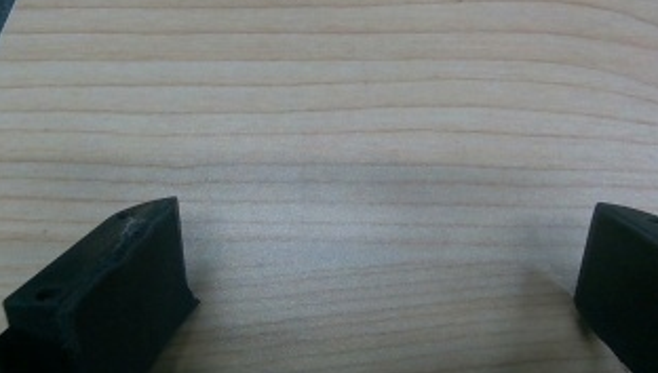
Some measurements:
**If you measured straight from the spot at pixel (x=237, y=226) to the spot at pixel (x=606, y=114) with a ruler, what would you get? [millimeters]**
100 millimeters

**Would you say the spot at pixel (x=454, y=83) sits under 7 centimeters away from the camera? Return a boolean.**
false

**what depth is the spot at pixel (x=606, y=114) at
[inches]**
4.8 inches

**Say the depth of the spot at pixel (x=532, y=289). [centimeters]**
9.8 centimeters

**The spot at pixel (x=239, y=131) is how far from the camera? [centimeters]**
12.0 centimeters

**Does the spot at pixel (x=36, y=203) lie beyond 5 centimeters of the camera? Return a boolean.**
true

